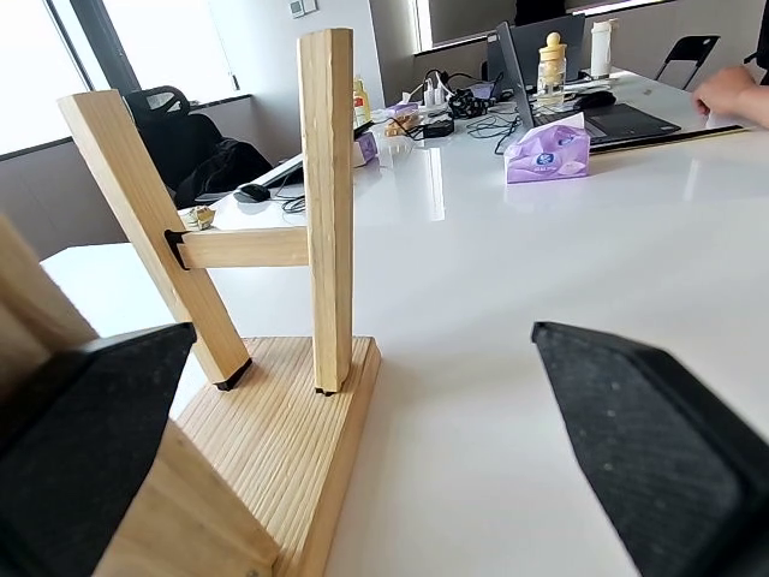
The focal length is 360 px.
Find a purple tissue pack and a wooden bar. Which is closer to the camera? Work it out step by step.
Purple tissue pack: pixel (554, 150), depth ~ 57.5 cm
Wooden bar: pixel (325, 51), depth ~ 16.0 cm
Compare the depths: 16.0 < 57.5
Closer: wooden bar
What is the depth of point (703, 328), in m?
0.272
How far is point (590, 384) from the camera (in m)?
0.070
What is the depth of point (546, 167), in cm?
58.6
